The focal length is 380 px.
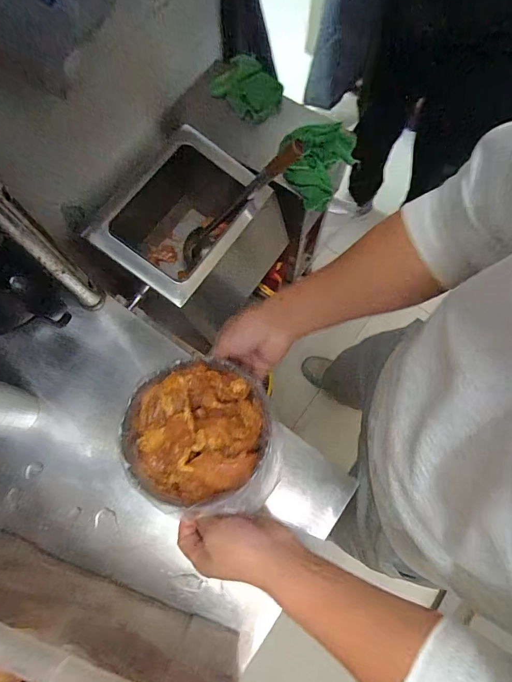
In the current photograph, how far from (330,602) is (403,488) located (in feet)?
0.387

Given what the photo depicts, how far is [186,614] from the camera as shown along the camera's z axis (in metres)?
0.483

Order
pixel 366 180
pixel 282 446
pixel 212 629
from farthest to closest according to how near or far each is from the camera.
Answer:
pixel 366 180
pixel 212 629
pixel 282 446

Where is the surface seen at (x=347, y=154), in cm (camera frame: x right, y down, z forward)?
(21.4, -43.5, 88.6)

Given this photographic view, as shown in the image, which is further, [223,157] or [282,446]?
[223,157]

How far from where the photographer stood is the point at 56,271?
50.5 centimetres

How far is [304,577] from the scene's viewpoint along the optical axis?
328 mm

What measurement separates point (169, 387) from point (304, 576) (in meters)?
0.237

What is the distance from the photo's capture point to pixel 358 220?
1.539 metres

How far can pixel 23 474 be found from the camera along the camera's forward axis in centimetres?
55.2

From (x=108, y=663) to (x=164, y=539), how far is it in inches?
8.15

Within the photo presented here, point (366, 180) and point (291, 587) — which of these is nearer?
point (291, 587)

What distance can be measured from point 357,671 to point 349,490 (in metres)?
0.276

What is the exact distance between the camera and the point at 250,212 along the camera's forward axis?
0.837 m

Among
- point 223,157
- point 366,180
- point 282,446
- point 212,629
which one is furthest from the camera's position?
point 366,180

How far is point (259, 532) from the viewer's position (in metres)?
0.364

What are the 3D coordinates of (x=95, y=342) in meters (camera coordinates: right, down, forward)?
(-0.261, 0.003, 0.618)

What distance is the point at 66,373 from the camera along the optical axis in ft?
1.977

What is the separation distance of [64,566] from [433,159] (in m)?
1.519

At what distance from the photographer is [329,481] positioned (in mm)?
561

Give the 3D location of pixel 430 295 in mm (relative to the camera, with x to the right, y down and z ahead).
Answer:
(183, -47, 391)

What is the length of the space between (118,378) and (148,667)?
1.217 ft

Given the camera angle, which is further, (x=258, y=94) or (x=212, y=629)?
(x=258, y=94)
